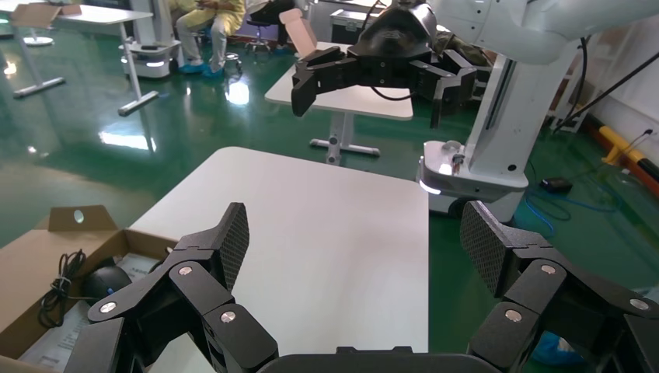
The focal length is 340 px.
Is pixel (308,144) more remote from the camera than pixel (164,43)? no
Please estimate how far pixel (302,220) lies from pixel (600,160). around 3.27 metres
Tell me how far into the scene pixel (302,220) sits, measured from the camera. around 0.76 metres
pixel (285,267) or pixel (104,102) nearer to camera pixel (285,267)
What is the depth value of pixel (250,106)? around 3.17 metres
